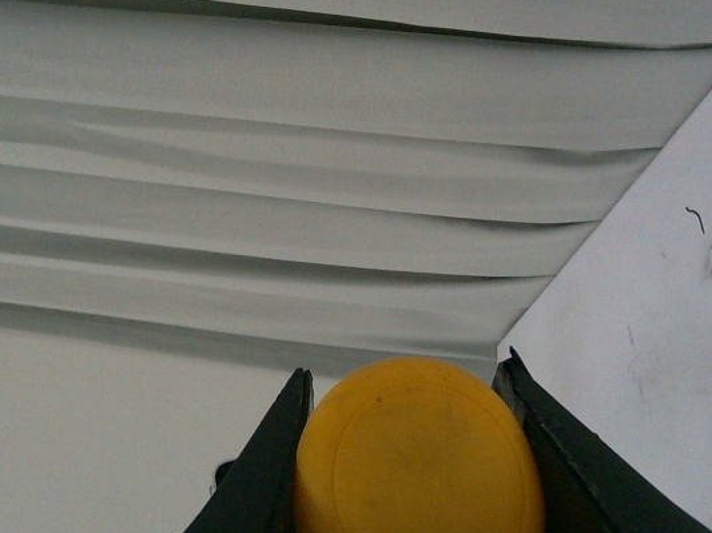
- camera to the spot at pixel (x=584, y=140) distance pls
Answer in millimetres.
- Somewhere near 448 mm.
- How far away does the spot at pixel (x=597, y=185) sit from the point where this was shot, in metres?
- It's roughly 0.510 m from the lens.
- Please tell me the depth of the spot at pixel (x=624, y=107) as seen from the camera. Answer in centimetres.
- Depth: 41.7 cm.
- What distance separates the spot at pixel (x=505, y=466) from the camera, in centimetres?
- I'd estimate 7.7 cm.
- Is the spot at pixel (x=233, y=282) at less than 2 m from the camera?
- yes
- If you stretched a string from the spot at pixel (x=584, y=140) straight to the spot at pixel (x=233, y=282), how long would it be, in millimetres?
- I get 433 mm.
